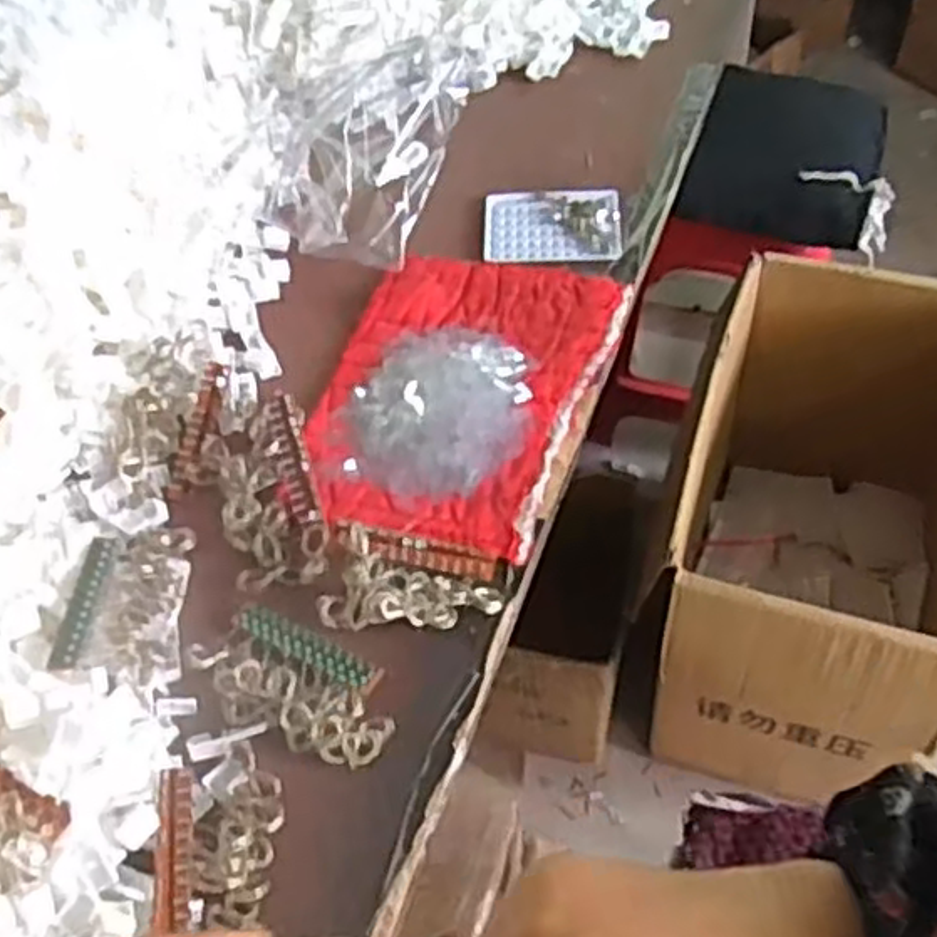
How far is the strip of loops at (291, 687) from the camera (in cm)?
74.6
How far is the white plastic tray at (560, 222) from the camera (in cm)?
101.8
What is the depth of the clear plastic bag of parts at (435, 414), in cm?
88.3
